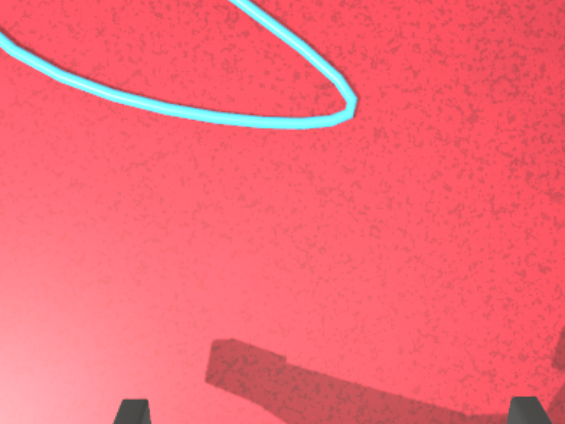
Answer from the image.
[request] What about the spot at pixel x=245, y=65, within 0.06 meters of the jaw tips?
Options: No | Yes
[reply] No
